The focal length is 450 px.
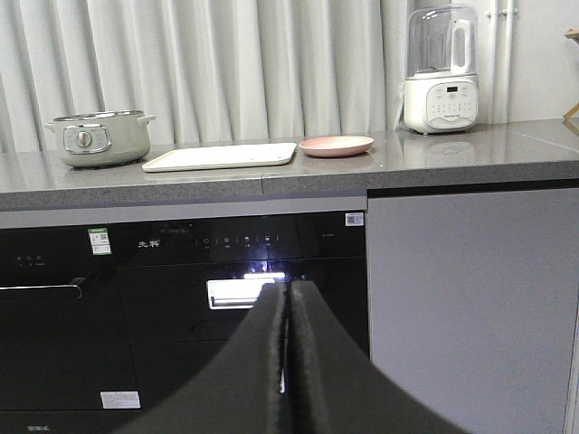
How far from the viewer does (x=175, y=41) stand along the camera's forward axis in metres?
1.499

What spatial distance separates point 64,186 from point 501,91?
1.336m

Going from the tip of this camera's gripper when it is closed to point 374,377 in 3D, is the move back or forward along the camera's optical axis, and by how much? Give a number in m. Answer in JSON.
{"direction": "back", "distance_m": 0.046}

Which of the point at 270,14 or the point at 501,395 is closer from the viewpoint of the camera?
the point at 501,395

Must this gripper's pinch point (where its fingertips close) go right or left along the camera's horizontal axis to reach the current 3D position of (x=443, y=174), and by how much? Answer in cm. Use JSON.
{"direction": "right", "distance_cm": 32.7}

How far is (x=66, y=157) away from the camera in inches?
47.51

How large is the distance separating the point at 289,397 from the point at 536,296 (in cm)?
108.3

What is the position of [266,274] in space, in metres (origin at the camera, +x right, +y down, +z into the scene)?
(-0.052, 0.168, 1.054)

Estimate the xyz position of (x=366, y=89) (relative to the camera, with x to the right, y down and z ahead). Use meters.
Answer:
(0.267, -0.390, 1.523)

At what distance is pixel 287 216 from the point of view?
3.306ft

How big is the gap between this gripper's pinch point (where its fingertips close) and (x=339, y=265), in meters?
0.929

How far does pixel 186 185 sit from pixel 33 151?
1013mm

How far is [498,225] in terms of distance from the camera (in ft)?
3.207

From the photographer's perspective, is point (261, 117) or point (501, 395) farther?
point (261, 117)

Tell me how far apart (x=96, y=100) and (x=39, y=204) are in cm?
70.8

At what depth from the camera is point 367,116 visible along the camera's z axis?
5.057ft

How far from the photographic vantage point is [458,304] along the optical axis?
3.413ft

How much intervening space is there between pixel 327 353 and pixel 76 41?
1737 mm

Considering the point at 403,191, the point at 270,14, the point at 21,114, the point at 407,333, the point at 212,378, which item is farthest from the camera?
the point at 21,114

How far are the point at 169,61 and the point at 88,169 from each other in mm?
538

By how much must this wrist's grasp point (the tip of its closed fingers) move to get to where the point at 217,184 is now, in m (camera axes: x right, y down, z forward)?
(-0.156, -0.071, 0.863)

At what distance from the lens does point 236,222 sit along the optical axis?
3.347 feet

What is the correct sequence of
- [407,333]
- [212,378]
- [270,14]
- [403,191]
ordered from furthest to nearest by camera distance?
[270,14] → [407,333] → [403,191] → [212,378]

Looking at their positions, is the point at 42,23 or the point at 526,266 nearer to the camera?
the point at 526,266

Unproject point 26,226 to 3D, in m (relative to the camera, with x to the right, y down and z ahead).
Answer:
(-0.610, 0.054, 1.052)

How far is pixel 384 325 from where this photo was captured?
1.070 metres

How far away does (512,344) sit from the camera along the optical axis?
1062mm
